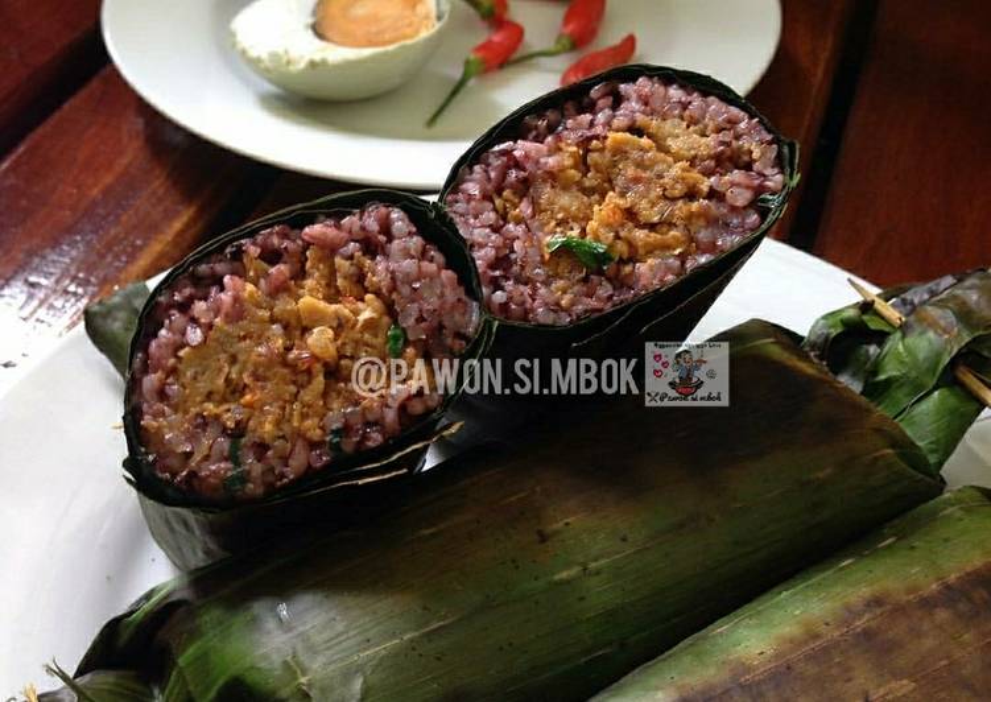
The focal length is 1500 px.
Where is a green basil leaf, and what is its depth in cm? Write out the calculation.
Pixel: (583, 251)
Endpoints: (548, 239), (614, 260)
Span in the image = √((614 − 548)² + (260 − 239)²) = 69 px
True span ≈ 1.1 cm
Distance from the camera = focal length × true span / span in the image = 1500 × 1.1 / 69 = 23.9 cm
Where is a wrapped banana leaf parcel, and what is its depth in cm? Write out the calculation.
Pixel: (288, 368)
Endpoints: (141, 495), (450, 226)
Span in the image = √((450 − 141)² + (495 − 226)²) = 410 px
True span ≈ 6.1 cm
Distance from the camera = focal length × true span / span in the image = 1500 × 6.1 / 410 = 22.3 cm
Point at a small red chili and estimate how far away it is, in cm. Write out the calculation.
Pixel: (484, 60)
Endpoints: (426, 124), (519, 24)
Span in the image = √((519 − 426)² + (124 − 24)²) = 137 px
True span ≈ 3.4 cm
Distance from the camera = focal length × true span / span in the image = 1500 × 3.4 / 137 = 37.2 cm
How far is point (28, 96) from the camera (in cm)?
36.3
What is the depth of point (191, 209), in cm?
33.4
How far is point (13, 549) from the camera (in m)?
0.25
